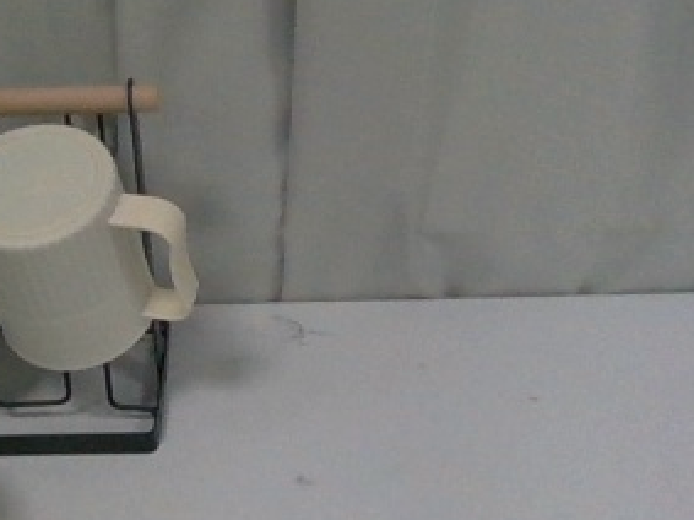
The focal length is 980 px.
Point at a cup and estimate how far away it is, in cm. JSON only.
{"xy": [50, 224], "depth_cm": 41.3}
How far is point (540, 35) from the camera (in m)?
0.52
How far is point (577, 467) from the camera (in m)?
0.50
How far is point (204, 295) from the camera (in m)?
0.63
